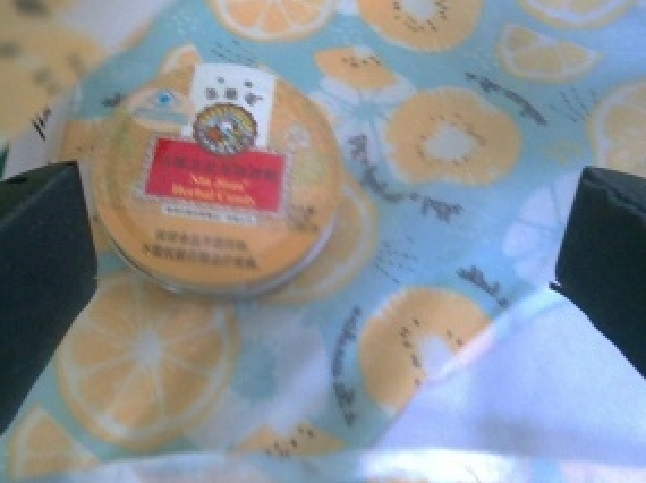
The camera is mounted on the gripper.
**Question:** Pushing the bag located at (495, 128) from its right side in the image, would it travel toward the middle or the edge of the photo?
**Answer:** The middle.

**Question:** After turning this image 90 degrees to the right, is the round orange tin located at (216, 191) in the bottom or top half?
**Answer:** Top.

